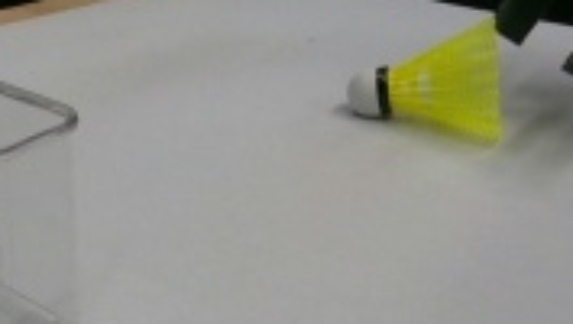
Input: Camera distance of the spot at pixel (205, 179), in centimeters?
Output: 32.2
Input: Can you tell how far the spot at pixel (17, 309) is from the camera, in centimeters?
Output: 18.1
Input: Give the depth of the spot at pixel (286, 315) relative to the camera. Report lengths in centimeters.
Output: 24.1
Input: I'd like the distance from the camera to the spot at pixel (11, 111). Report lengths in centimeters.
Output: 19.0
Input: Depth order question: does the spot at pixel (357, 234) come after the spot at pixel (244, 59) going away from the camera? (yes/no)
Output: no
